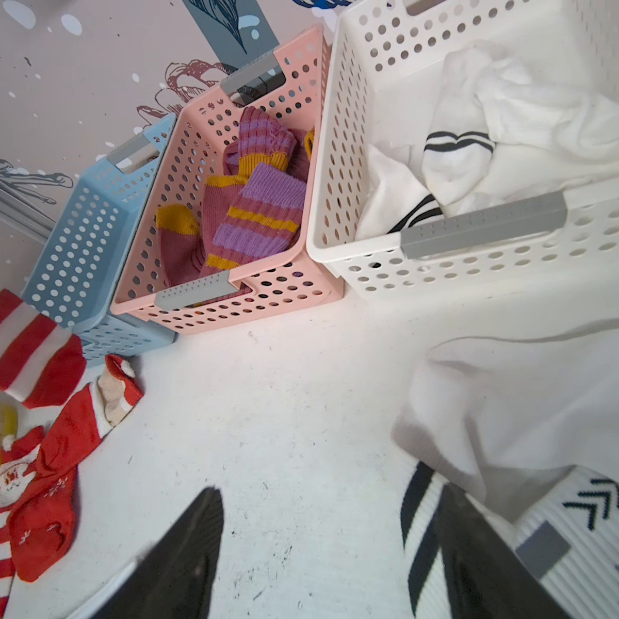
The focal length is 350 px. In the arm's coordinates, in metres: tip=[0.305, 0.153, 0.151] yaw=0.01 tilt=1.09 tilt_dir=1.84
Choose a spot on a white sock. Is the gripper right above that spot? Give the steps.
White sock: at (402, 205)
Spot straight below the gripper: (436, 525)
Error right in the picture ≈ 0.013 m (measured in the arm's xy plane; from this camera angle, the point appears left of the landing spot)
Error up in the picture ≈ 0.215 m
Picture right, in the arm's axes = (cos(yaw), sin(yaw)) = (cos(0.01), sin(0.01)) = (1.000, 0.010)
Picture up, in the arm's axes = (-sin(yaw), cos(yaw)) = (-0.010, 1.000)
Move = error right × picture right + error up × picture up = 0.013 × (1.000, 0.010) + 0.215 × (-0.010, 1.000) = (0.011, 0.215) m
New position = tip + move = (0.305, 0.153) + (0.011, 0.215) = (0.316, 0.368) m
Length of the move = √(0.011² + 0.215²) = 0.215 m
Lined up (within 0.02 m)? 0.215 ≥ 0.02, so no
